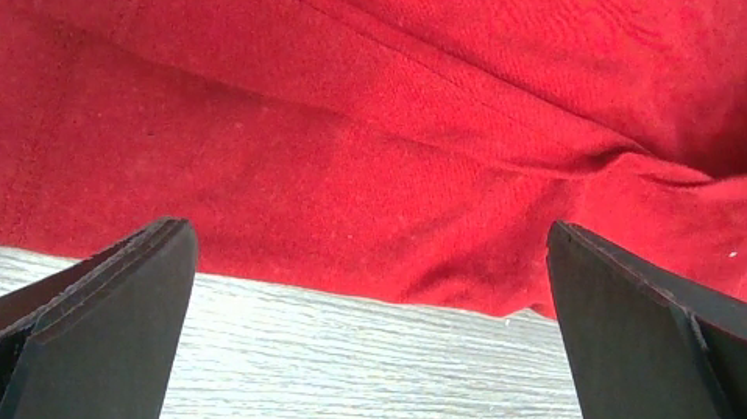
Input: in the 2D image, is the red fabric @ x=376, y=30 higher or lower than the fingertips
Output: higher
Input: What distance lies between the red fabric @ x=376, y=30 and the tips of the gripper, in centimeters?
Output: 10.7 cm
